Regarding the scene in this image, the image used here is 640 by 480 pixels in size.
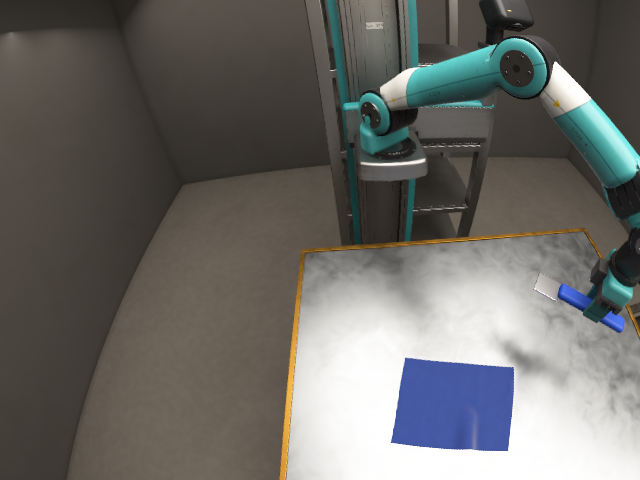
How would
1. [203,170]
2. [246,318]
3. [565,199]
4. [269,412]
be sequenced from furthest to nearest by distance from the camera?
[203,170] → [565,199] → [246,318] → [269,412]

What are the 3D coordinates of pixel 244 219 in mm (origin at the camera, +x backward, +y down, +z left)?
(-2191, -153, 565)

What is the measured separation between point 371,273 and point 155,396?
137.9cm

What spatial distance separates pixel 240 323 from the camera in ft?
5.140

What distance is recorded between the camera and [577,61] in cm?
153.9

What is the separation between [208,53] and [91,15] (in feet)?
3.291

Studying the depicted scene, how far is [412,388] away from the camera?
0.510 metres

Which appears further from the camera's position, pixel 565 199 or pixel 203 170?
pixel 203 170

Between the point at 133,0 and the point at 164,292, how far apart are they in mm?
2221

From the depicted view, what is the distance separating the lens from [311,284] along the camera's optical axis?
724mm

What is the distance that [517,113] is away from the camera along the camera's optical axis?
79.28 inches

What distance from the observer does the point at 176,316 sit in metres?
1.647

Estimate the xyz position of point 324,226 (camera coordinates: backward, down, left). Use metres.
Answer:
(-2.011, -0.091, -0.030)

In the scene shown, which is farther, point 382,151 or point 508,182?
point 508,182

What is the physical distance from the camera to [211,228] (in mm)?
2179

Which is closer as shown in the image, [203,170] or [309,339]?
[309,339]

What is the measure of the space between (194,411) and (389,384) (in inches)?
46.22

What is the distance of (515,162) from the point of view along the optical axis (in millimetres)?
2262

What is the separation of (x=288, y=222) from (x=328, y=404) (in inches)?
65.13

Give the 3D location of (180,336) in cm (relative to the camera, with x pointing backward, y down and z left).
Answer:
(-154.4, 55.8, 80.6)

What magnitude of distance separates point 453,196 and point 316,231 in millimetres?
1072

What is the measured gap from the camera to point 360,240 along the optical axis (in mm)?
1163

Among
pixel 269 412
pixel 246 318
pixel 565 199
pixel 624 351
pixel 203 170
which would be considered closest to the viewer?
pixel 624 351
